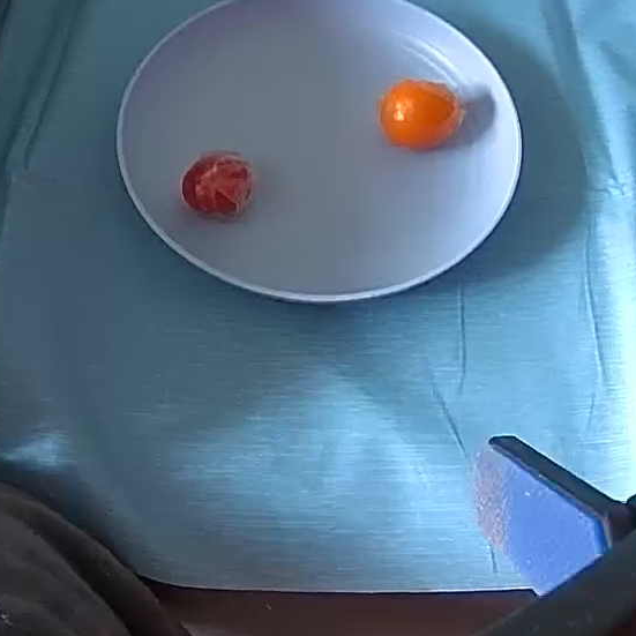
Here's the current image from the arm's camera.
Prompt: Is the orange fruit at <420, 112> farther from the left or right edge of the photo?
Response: left

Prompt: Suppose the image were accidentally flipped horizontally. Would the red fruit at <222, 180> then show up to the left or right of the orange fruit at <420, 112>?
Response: right

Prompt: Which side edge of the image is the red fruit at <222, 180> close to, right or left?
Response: left

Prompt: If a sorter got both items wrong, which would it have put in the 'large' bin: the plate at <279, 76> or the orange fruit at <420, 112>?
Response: the orange fruit

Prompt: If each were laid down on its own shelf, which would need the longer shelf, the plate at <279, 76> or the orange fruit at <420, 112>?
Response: the plate

